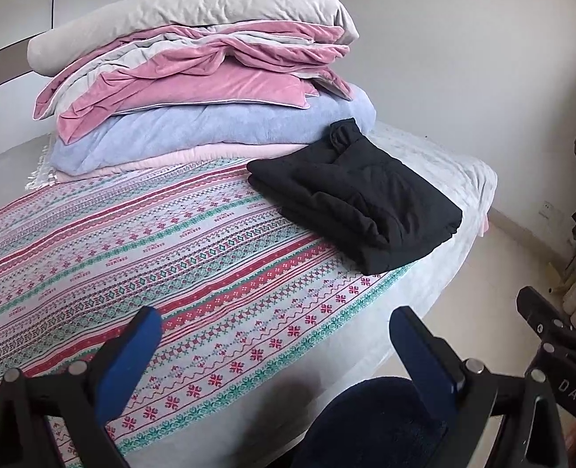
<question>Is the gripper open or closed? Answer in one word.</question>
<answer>Open</answer>
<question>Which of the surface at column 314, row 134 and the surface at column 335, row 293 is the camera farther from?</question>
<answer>the surface at column 314, row 134</answer>
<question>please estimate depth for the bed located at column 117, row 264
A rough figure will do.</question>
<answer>roughly 0.35m</answer>
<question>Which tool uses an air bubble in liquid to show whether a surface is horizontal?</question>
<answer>A spirit level</answer>
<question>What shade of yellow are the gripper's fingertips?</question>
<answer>They're blue, not yellow</answer>
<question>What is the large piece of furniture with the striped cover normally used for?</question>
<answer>Sleeping or resting</answer>
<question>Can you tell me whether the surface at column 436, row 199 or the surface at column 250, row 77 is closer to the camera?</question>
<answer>the surface at column 436, row 199</answer>
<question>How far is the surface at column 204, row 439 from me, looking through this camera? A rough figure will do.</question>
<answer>roughly 0.20m</answer>
